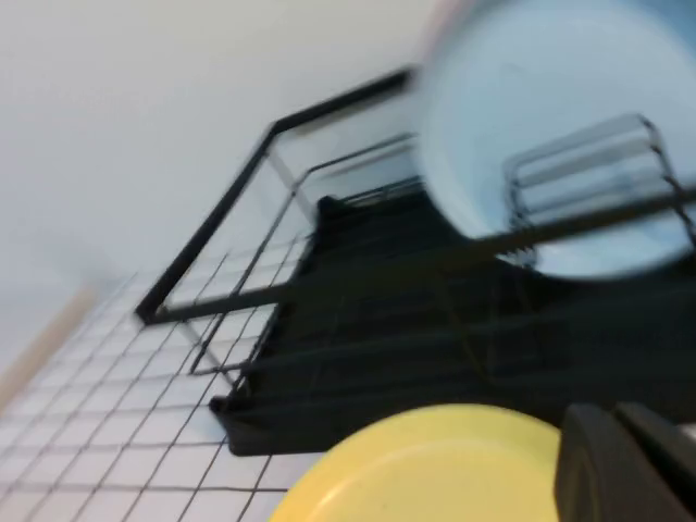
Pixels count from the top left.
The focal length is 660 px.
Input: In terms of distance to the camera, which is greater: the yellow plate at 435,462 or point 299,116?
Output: Between the yellow plate at 435,462 and point 299,116, the more distant from the lens is point 299,116.
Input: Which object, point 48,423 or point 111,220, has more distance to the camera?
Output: Comparing point 48,423 with point 111,220, the object at greater depth is point 111,220.
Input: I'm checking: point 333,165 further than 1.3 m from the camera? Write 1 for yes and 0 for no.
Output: 0
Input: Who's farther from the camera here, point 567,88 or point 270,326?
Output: In terms of distance to the camera, between point 567,88 and point 270,326 the larger belongs to point 270,326.
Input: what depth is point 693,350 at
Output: The camera sees point 693,350 at a depth of 0.355 m.
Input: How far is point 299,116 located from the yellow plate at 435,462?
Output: The distance from point 299,116 to the yellow plate at 435,462 is 0.387 m.
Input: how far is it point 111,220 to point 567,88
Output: Point 111,220 and point 567,88 are 0.593 m apart.
